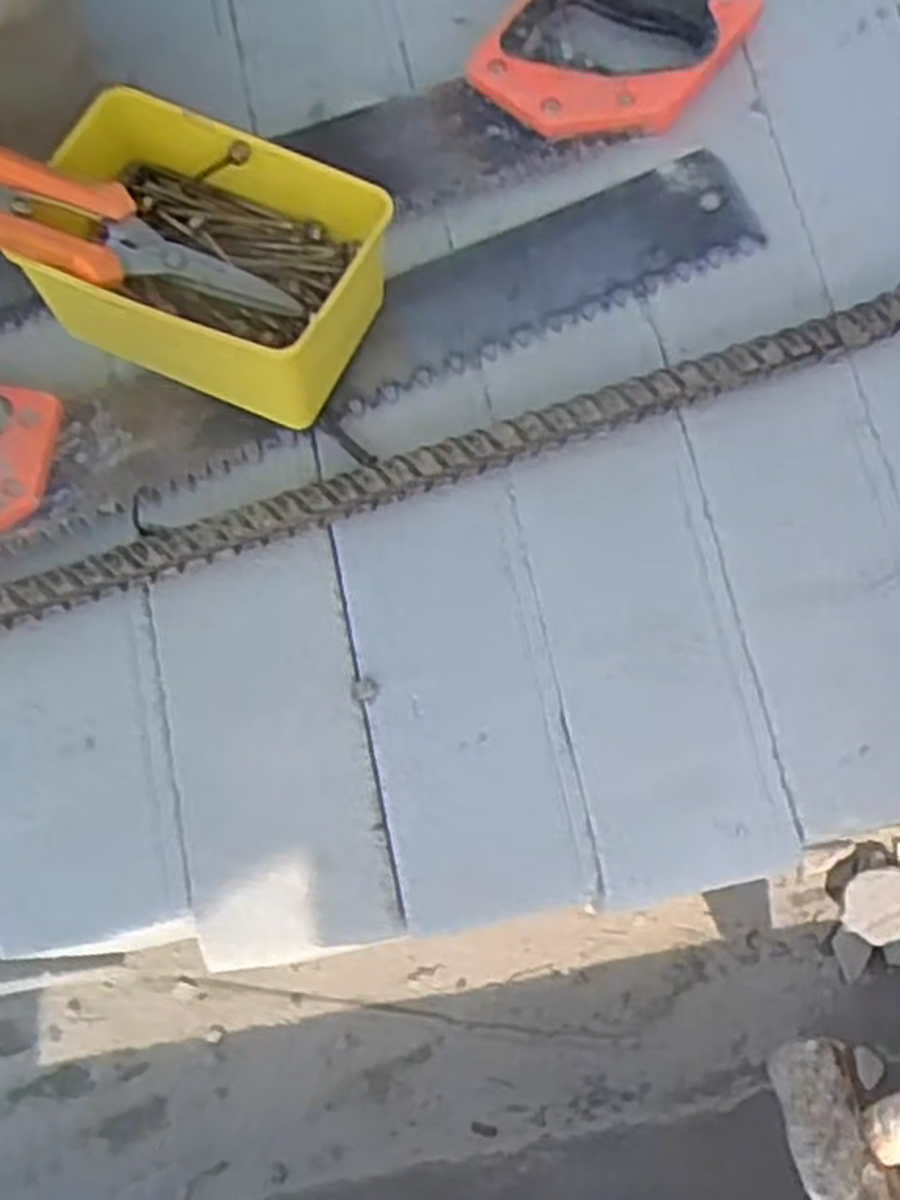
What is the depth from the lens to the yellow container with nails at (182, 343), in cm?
54.5
